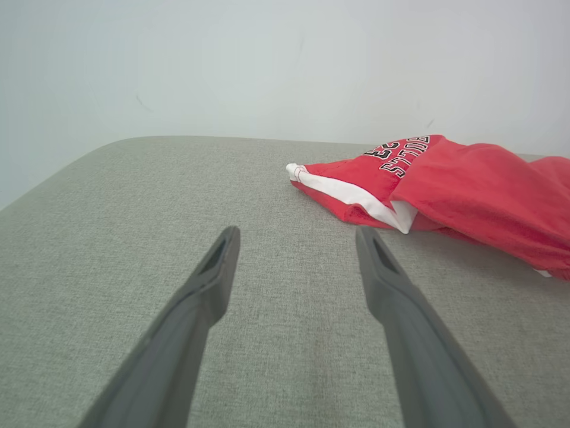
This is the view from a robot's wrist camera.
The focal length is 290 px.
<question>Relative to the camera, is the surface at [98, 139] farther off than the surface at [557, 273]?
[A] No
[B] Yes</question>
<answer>B</answer>
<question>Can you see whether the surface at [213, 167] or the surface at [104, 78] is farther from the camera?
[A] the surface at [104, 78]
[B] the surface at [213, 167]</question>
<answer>A</answer>
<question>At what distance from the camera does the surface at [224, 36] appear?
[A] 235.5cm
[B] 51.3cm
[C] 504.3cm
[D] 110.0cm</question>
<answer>B</answer>
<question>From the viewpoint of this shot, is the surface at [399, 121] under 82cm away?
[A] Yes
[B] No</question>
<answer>A</answer>
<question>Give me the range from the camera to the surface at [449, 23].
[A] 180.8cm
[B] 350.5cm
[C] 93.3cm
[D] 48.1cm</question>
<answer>D</answer>
